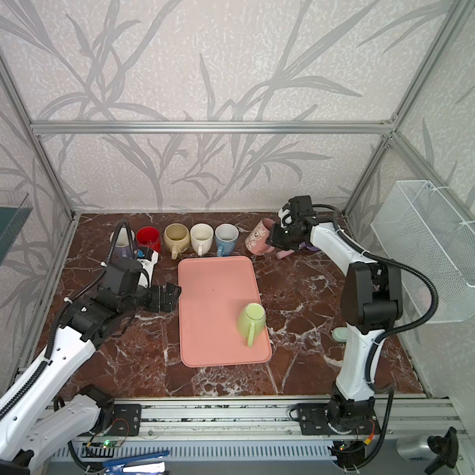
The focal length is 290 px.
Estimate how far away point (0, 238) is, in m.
0.67
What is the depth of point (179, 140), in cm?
103.4
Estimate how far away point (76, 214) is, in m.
1.26
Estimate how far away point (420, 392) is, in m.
0.81
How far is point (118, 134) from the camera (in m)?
1.01
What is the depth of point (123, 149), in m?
1.05
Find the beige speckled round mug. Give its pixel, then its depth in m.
(175, 236), 1.106 m
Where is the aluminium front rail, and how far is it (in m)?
(230, 428), 0.744 m
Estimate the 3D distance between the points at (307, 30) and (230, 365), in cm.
94.9
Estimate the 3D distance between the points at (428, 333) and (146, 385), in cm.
83.4
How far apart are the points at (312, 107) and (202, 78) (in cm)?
37.0
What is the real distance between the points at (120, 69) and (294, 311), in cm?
92.1
